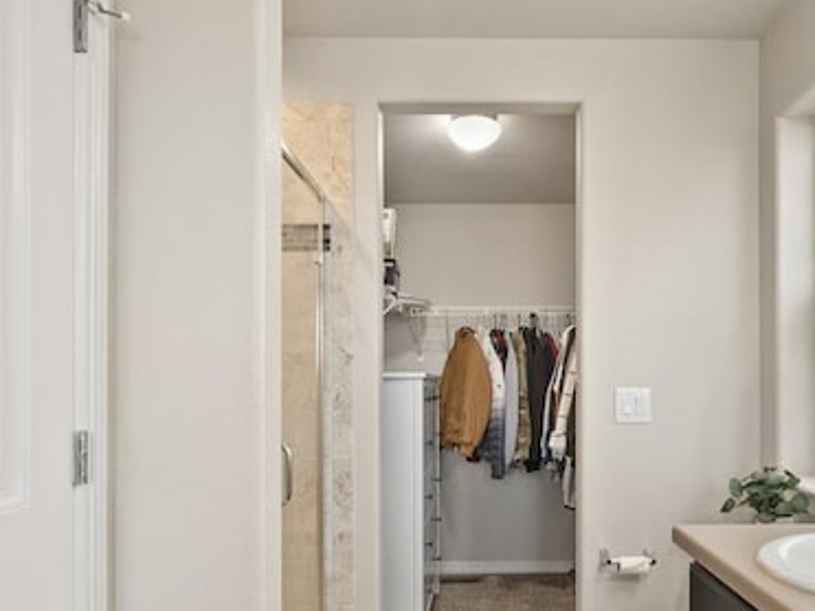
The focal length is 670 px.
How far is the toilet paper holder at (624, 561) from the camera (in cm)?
230.5
